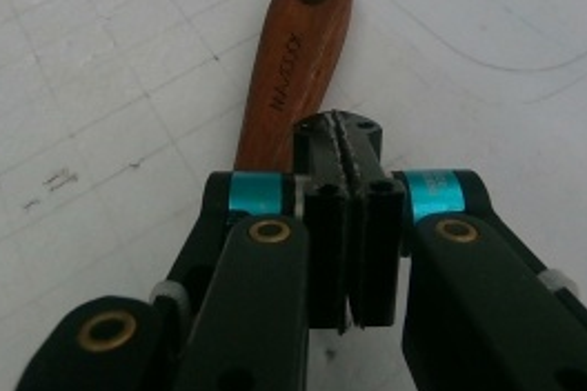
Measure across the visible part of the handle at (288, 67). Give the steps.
True size: about 2.1 cm
Opposite edges: (257, 59), (331, 78)
Apparent size = sqrt((331 - 257)^2 + (78 - 59)^2) = 76 px
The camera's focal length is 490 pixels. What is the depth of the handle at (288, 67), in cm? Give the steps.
Distance from the camera = focal length * true size / apparent size = 490 * 2.1 / 76 = 13.5 cm
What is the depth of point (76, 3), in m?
0.163
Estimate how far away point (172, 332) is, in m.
0.062
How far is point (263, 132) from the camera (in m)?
0.113
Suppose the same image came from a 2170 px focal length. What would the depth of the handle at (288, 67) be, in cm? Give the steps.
Distance from the camera = focal length * true size / apparent size = 2170 * 2.1 / 76 = 60.0 cm
